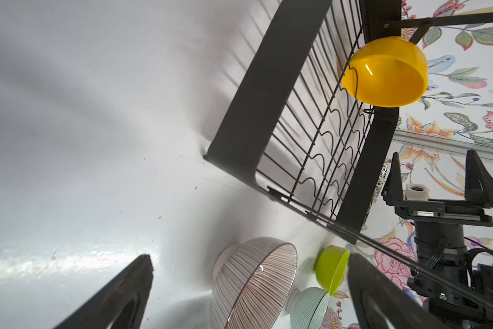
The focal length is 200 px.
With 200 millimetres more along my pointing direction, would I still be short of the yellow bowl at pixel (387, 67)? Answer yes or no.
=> Yes
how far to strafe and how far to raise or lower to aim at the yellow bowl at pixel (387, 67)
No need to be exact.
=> 210 millimetres right, then 56 millimetres up
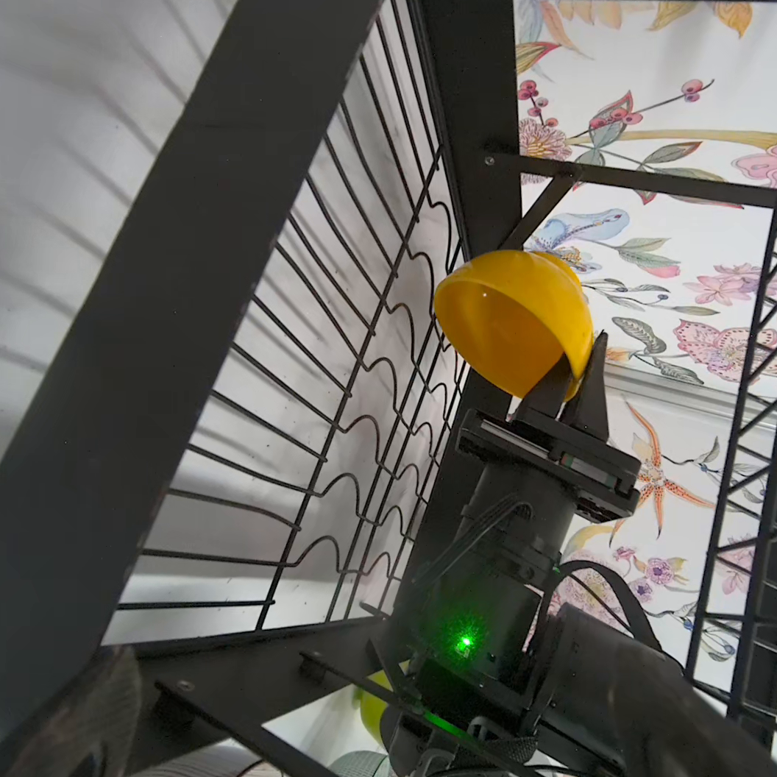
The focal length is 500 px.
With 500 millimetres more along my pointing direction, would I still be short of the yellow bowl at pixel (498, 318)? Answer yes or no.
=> No
